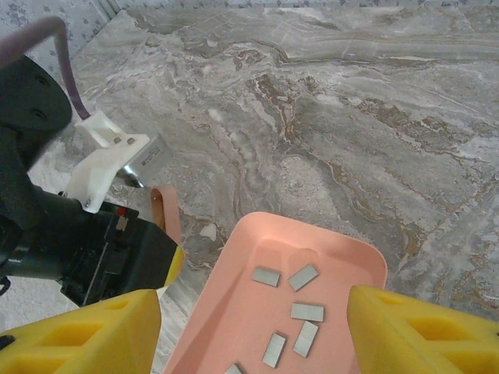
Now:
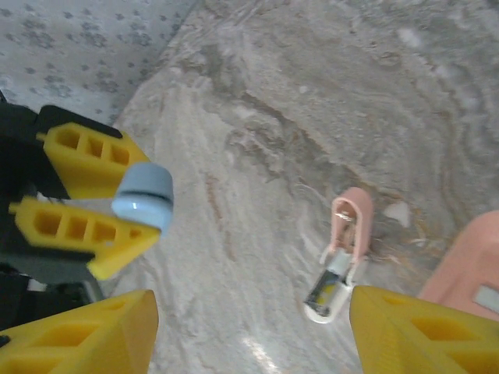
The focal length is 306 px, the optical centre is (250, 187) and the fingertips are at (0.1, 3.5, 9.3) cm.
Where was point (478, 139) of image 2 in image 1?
[253, 177]
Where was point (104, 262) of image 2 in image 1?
out of view
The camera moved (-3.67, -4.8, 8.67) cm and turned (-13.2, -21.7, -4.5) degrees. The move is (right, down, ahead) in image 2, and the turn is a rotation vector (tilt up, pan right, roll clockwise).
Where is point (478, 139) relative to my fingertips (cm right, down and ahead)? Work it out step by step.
In image 1: (253, 177)
Lens distortion: small
With the camera's turn undone = (253, 177) rotated by (13.2, 21.7, 4.5) degrees = (382, 105)
Shift in x = 382 - 478 = -96 px
Pixels from centre = 382 - 250 = 132 px
Depth = (focal length · move right - pixels from centre · move ahead) / shift = (306 · (-3.67) - 132 · 8.67) / (-96) = (-1123.02 - 1144.44) / (-96) = -2267.46 / (-96) = 23.6 cm
Right of the camera ≈ 17.9 cm
Down from the camera ≈ -3.8 cm
From the fingertips = (right, down, depth) - fingertips = (17.9, -3.8, 23.6) - (0.1, 3.5, 9.3) = (17.8, -7.3, 14.3) cm
Would closing now pinch that exact spot? no
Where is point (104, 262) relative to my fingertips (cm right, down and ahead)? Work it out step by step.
In image 1: out of view, so can't triangulate
Depth by eye ≈ 13.9 cm
Right of the camera = (x - centre x) · depth / focal length = (104 - 250) · 13.9 / 306 = -6.6 cm
Down from the camera = (y - centre y) · depth / focal length = (262 - 187) · 13.9 / 306 = 3.4 cm
From the fingertips = (right, down, depth) - fingertips = (-6.6, 3.4, 13.9) - (0.1, 3.5, 9.3) = (-6.7, -0.1, 4.6) cm
Would closing now pinch that exact spot? no
